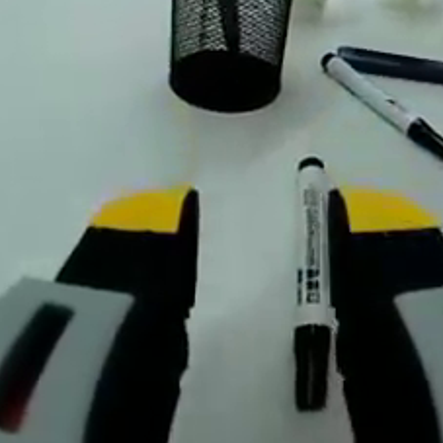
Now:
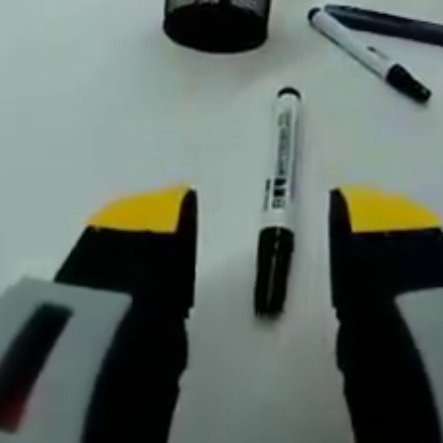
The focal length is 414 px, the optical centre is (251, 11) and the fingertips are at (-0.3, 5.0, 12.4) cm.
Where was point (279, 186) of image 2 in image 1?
[312, 277]
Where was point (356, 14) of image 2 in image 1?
[370, 57]
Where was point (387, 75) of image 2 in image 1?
[408, 129]
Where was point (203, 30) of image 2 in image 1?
[212, 85]
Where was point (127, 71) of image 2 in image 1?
[132, 127]
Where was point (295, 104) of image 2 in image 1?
[320, 177]
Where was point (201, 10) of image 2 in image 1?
[209, 59]
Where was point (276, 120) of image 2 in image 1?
[300, 197]
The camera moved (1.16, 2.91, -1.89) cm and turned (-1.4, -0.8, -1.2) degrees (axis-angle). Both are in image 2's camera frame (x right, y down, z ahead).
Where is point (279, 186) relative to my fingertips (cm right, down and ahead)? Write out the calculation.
In image 1: (312, 277)
Lens distortion: too large to triangulate
Estimated depth ~ 16.3 cm
Right of the camera ~ 1.2 cm
Down from the camera ~ 7.4 cm
From the fingertips = (right, down, depth) - fingertips = (1.2, 7.4, 16.3) - (-0.3, 5.0, 12.4) = (1.5, 2.4, 3.9) cm
Is that point where the fingertips would close? no
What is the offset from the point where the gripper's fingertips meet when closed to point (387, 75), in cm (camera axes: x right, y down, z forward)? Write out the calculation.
In image 1: (408, 129)
Lens distortion: too large to triangulate
Estimated depth ~ 26.9 cm
Right of the camera ~ 9.2 cm
Down from the camera ~ 4.3 cm
From the fingertips = (right, down, depth) - fingertips = (9.2, 4.3, 26.9) - (-0.3, 5.0, 12.4) = (9.5, -0.7, 14.5) cm
Is that point where the fingertips would close? no
